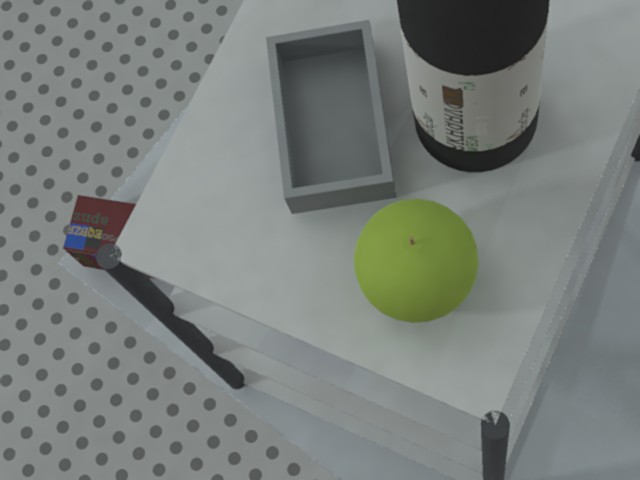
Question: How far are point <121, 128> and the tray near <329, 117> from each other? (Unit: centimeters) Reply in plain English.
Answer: Point <121, 128> and the tray near <329, 117> sit about 152.2 centimeters from each other.

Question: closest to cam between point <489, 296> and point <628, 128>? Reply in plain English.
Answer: Of point <489, 296> and point <628, 128>, the one in front from the camera's view is point <489, 296>.

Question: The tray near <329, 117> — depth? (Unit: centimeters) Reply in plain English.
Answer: The distance from the camera to the tray near <329, 117> is 85.4 centimeters.

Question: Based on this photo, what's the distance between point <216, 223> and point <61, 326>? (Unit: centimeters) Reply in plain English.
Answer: Between point <216, 223> and point <61, 326>, the distance is 143.3 centimeters.

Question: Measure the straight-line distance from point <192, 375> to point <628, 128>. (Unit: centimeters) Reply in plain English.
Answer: The vector from point <192, 375> to point <628, 128> has a length of 130.3 centimeters.

